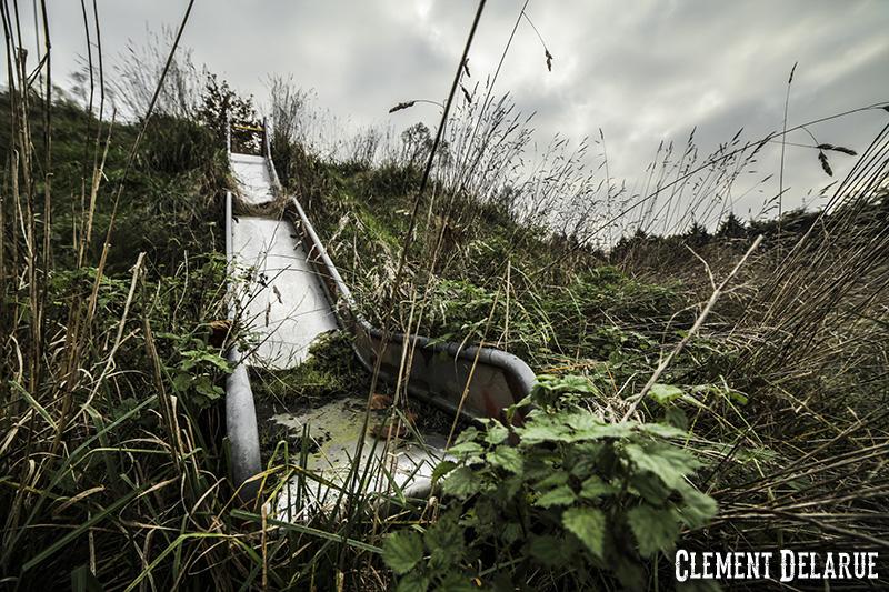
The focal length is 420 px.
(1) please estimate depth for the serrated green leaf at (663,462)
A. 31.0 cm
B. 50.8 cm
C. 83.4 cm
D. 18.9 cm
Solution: B
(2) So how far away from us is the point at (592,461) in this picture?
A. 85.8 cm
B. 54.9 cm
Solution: B
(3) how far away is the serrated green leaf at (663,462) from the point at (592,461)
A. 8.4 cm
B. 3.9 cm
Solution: A
